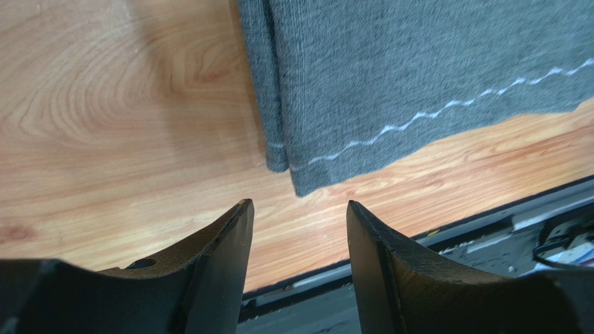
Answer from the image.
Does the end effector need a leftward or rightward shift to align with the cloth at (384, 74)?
Right
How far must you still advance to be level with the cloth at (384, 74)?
5.2 centimetres
